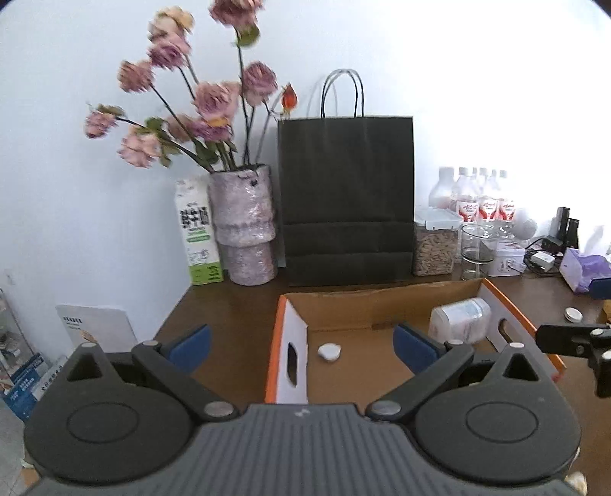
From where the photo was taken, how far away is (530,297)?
1.436 ft

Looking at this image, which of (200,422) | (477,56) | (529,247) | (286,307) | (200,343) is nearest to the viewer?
(200,422)

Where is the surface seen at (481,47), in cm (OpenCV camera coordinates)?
(43.1, -50.3, 44.5)

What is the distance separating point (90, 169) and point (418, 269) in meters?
0.90

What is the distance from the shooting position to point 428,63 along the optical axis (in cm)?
48.7

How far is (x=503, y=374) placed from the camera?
0.06 m

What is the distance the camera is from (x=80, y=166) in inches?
24.38

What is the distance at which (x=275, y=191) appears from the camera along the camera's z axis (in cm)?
57.5

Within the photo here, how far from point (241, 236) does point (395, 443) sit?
1.705ft

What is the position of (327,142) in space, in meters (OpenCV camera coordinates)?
(0.044, -0.207, 0.491)

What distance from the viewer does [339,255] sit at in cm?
55.8

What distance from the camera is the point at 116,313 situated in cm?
80.8

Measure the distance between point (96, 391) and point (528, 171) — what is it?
2.819ft

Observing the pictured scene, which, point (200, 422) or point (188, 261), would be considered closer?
point (200, 422)

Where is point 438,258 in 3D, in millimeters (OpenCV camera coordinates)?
(286, 7, 553)

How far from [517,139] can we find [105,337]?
57.45 inches

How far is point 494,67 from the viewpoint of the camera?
0.46 meters

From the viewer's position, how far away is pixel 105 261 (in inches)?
28.80

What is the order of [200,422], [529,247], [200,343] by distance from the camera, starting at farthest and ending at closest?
[529,247] > [200,343] > [200,422]

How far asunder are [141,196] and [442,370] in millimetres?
762

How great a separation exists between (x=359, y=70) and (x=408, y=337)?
59.1cm

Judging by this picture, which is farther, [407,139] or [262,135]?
[262,135]

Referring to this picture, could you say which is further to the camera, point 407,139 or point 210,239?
point 210,239
